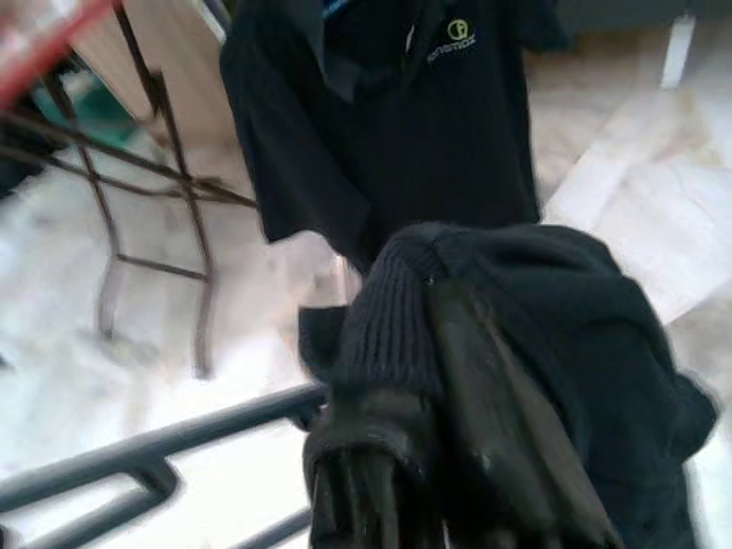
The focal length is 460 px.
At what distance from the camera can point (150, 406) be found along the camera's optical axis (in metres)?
1.088

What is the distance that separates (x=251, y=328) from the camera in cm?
112.5

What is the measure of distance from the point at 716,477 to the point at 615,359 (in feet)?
2.545

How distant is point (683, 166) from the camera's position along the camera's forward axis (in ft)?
3.247

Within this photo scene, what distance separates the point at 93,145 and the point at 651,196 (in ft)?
3.610

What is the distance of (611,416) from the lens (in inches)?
4.38

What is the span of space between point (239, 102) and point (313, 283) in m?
0.670

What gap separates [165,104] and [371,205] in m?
0.542

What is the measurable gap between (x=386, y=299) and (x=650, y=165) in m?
1.158

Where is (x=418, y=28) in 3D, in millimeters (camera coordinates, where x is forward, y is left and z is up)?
(530, -60, 279)

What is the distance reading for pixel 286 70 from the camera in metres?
0.496

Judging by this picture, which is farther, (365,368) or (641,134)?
(641,134)

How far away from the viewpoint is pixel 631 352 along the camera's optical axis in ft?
0.387

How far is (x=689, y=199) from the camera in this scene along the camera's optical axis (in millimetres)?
941

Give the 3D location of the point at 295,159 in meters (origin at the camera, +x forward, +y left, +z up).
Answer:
(0.561, 0.086, 0.133)

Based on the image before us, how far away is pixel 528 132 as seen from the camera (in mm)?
753

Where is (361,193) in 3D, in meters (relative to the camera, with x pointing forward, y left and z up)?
(0.649, 0.006, 0.105)

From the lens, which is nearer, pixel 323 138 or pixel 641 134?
pixel 323 138

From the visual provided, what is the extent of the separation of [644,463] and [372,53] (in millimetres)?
516

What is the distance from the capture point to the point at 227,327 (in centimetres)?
115.5

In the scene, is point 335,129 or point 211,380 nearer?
point 335,129

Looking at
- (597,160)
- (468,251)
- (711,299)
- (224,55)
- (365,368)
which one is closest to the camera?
(365,368)

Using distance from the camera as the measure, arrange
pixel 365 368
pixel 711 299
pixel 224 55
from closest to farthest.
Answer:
1. pixel 365 368
2. pixel 224 55
3. pixel 711 299
